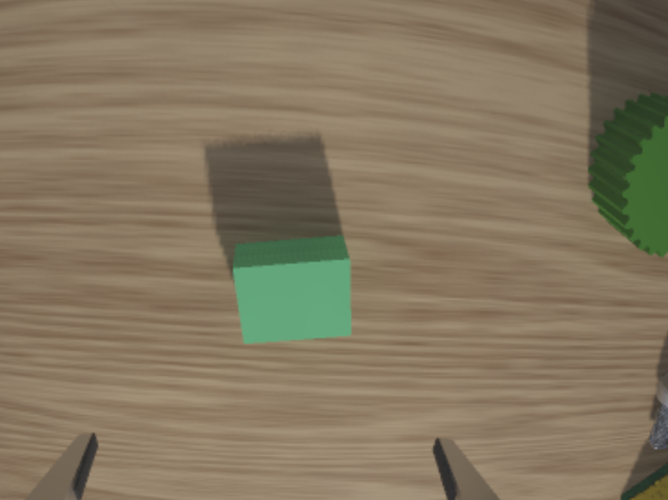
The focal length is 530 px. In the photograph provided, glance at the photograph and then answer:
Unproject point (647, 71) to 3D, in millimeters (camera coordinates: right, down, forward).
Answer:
(110, -62, 156)

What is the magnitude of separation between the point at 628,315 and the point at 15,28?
0.251m

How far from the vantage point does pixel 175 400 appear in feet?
0.653

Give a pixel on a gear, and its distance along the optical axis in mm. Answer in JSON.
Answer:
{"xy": [648, 166], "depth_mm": 148}

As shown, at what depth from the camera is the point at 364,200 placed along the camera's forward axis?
16.9 cm

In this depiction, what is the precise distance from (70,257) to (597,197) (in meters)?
0.186

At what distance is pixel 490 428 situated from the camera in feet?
0.735

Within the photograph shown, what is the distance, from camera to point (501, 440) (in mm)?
229

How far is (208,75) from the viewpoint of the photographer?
145mm

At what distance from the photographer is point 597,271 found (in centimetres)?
19.1

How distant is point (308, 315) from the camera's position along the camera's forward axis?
16.6 centimetres

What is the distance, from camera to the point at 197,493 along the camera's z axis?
8.95 inches

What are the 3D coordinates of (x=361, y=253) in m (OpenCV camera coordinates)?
(0.009, 0.001, 0.177)

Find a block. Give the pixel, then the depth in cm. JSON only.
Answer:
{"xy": [293, 290], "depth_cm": 16.2}
